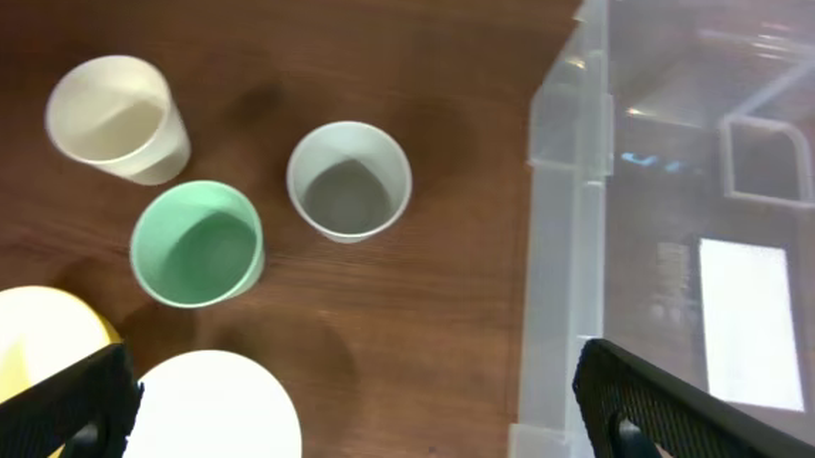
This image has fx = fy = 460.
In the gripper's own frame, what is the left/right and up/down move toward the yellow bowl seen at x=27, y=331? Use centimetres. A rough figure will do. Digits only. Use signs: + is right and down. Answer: [-24, 16]
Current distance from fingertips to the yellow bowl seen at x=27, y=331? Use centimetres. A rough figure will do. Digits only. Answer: 34
